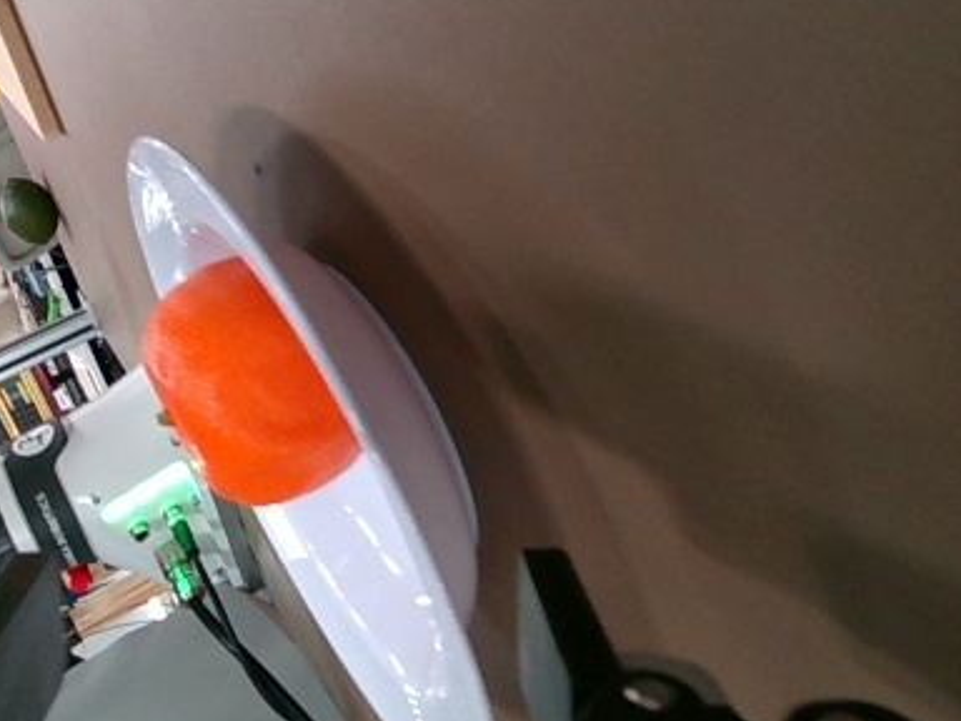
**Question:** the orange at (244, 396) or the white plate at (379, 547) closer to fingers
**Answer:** The orange.

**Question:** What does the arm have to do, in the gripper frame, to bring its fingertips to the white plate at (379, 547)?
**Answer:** 0.8 inches right, 2.8 inches down, 6.4 inches forward.

